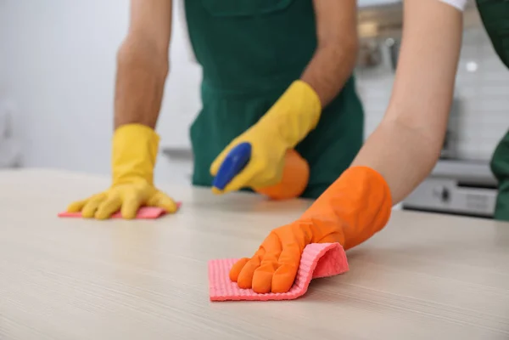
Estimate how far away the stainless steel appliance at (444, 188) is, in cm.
219.3
